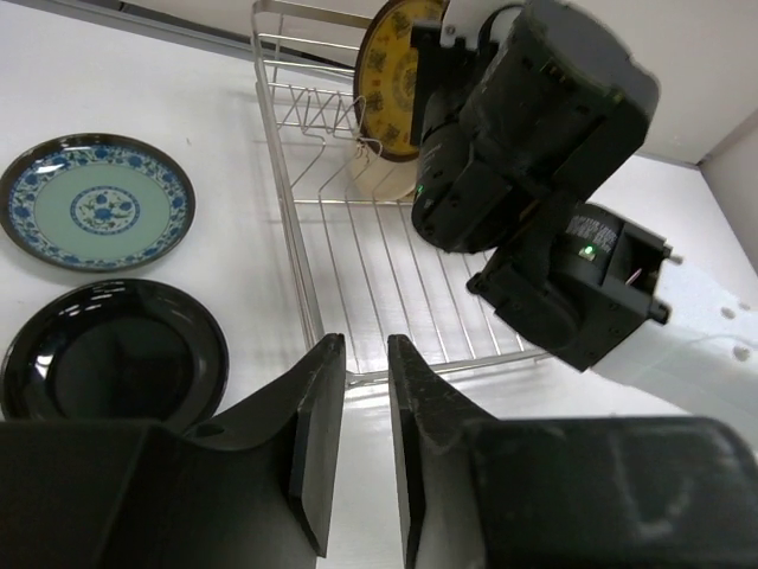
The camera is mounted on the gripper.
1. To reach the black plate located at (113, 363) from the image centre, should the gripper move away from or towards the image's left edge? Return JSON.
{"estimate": "towards"}
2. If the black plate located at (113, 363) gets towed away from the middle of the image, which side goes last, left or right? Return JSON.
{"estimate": "right"}
